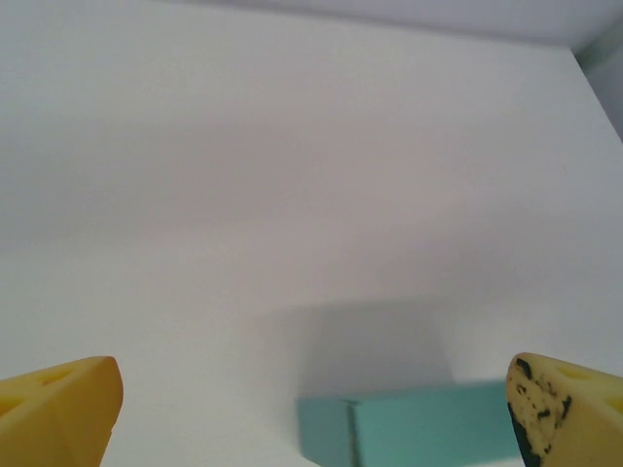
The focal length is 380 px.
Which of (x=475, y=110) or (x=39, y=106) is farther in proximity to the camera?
(x=475, y=110)

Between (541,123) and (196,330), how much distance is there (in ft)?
1.756

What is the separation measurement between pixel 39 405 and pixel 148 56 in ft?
1.278

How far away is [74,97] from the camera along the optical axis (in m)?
0.339

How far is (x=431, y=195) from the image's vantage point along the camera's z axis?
0.423 metres

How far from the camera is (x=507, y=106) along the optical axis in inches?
20.73

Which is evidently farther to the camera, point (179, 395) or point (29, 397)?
point (179, 395)

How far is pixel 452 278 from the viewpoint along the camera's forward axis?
0.390m

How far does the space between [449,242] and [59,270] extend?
35.8 cm

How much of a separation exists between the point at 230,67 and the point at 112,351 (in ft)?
0.981

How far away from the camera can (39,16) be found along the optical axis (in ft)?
1.181

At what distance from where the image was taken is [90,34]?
0.369 metres

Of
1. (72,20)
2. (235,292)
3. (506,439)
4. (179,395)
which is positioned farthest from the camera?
(72,20)

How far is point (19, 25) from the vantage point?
35.0 cm

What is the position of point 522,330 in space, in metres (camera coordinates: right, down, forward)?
(0.222, 0.100, 0.392)

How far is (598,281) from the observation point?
0.452 metres

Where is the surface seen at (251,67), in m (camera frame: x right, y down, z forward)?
(-0.061, -0.181, 0.414)

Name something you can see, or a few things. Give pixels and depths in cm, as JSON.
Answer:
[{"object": "box", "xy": [419, 430], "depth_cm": 21.4}]
